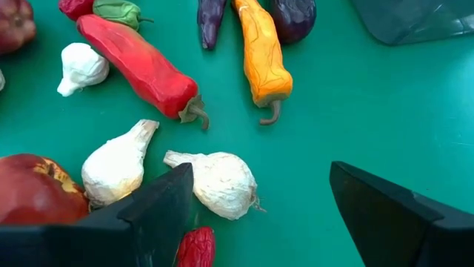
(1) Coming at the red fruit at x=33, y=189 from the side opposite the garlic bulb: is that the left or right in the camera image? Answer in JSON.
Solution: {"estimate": "left"}
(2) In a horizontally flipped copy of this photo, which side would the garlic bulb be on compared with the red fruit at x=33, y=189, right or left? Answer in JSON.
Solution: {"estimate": "left"}
